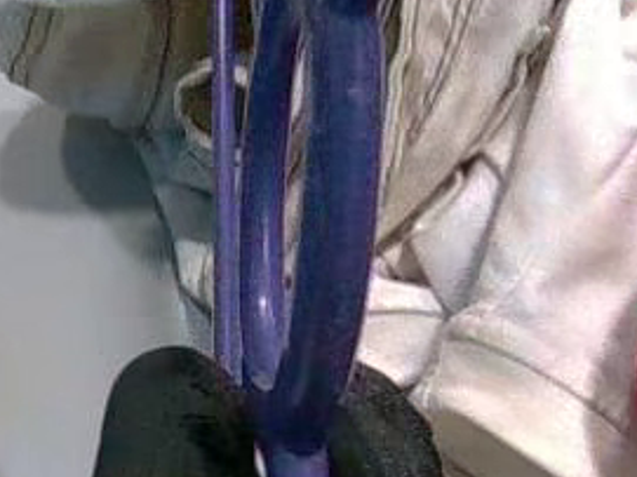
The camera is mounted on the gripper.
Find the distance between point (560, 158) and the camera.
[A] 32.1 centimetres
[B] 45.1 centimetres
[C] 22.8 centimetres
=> [C]
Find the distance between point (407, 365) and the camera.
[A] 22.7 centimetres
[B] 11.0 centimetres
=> [A]
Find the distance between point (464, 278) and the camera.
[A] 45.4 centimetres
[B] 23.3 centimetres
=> [B]
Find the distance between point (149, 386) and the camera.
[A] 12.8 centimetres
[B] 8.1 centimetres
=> [B]
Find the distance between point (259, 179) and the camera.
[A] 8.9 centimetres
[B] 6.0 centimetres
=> [A]
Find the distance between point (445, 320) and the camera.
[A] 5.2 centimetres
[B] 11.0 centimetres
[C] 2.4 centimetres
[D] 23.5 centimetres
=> [D]
